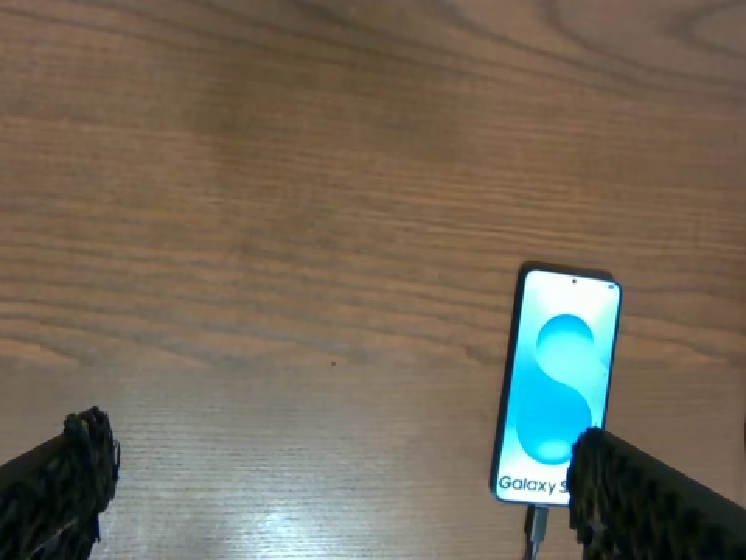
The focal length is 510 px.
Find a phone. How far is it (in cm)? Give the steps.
Pixel: (568, 297)
Edge pixels: (540, 504), (572, 268)
Apparent size = sqrt((572 - 540)^2 + (504 - 268)^2) = 238 px
Physical size ≈ 16.1 cm
Depth = focal length * physical size / apparent size = 510 * 16.1 / 238 = 34.5 cm
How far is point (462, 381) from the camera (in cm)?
33.8
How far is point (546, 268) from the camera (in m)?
0.35
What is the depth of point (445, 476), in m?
0.34
